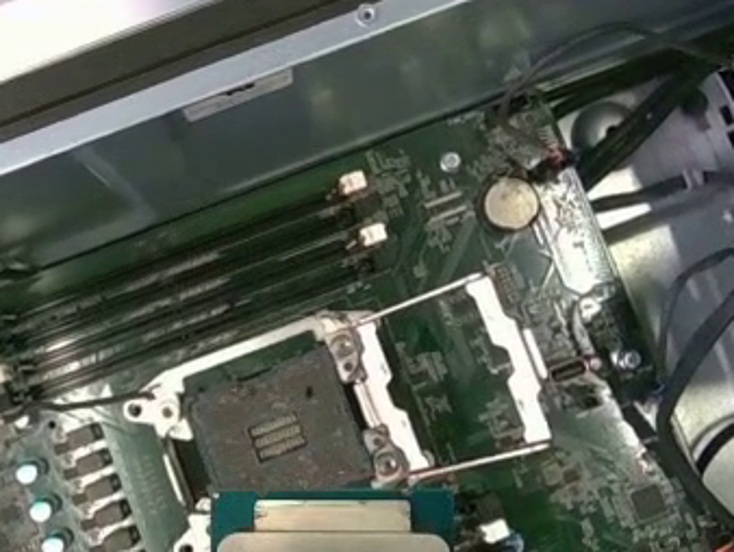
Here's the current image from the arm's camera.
Q1. Give me the range from the camera to the spot at pixel (313, 316).
A1. 32.6cm

Q2. What's the distance from my viewpoint to the spot at pixel (563, 481)?
A2. 33.0cm

Q3. Report the point-to-point distance between the spot at pixel (181, 103) and the spot at pixel (511, 379).
A3. 19.2cm

Q4. From the camera's point of view, how much farther is the spot at pixel (14, 14) than the spot at pixel (181, 103)?
A4. 16.9cm

Q5. Are the camera and the spot at pixel (281, 422) separated by more than 40cm? Reply YES or NO.
A5. NO

Q6. Tell me the distance between the spot at pixel (281, 422) and the spot at pixel (452, 248).
A6. 9.3cm

Q7. Need depth of the spot at pixel (511, 379) from the camera.
A7. 33.1cm

